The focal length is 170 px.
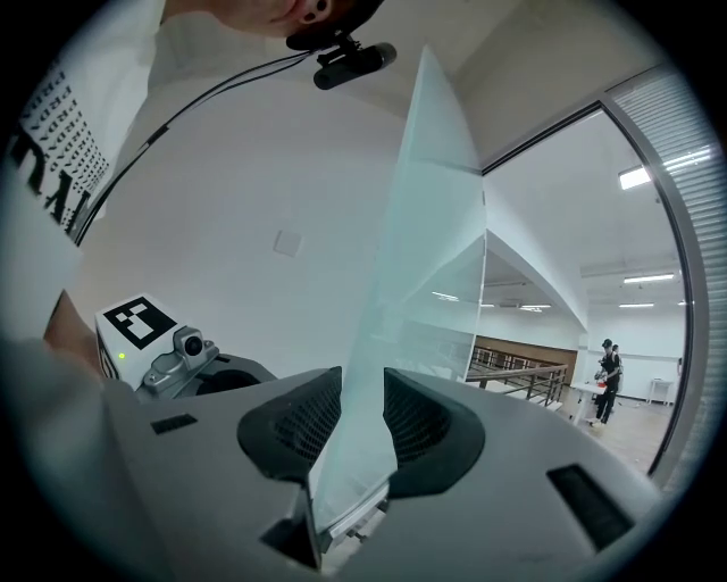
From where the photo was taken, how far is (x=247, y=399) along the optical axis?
0.055 m

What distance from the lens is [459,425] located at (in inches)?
1.86

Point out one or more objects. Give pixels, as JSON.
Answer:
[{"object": "person", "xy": [609, 374]}]

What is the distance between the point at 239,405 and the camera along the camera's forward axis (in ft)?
0.164

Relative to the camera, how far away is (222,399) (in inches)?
1.97

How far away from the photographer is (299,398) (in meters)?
0.064
